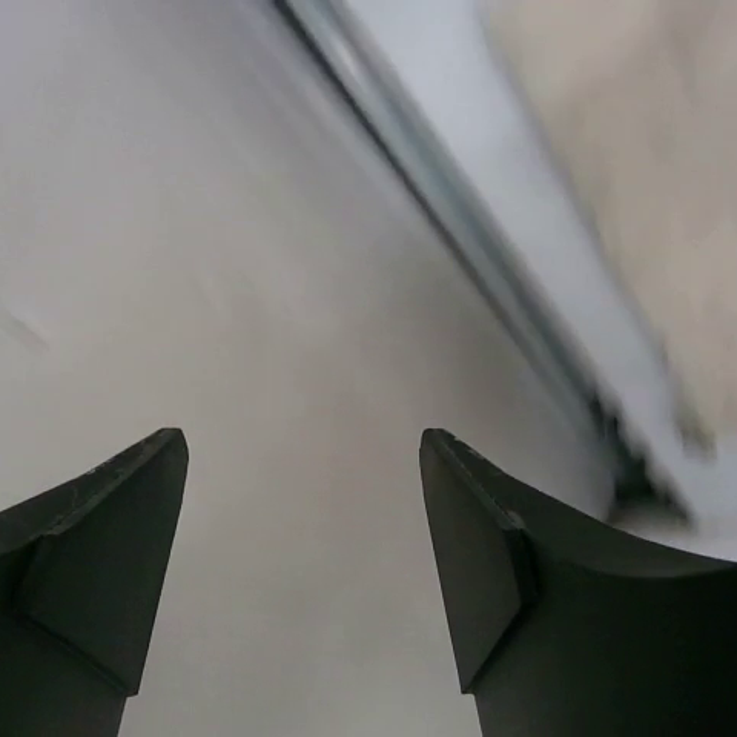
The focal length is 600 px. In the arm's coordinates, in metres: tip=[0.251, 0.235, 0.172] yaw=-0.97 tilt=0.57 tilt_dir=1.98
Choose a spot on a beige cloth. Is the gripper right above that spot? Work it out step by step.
Beige cloth: at (676, 106)
Where the gripper would land: (517, 183)
Error right in the picture ≈ 0.047 m
Error up in the picture ≈ 0.040 m
Picture right, in the arm's axes = (cos(yaw), sin(yaw)) = (cos(-0.97), sin(-0.97)) = (0.565, -0.825)
Picture up, in the arm's axes = (-sin(yaw), cos(yaw)) = (0.825, 0.565)
Move = error right × picture right + error up × picture up = 0.047 × (0.565, -0.825) + 0.040 × (0.825, 0.565) = (0.060, -0.016) m
Target = tip + move = (0.251, 0.235) + (0.060, -0.016) = (0.311, 0.219) m
Distance to move = √(0.060² + (-0.016)²) = 0.062 m
Lined up (within 0.02 m)? 0.062 ≥ 0.02, so no
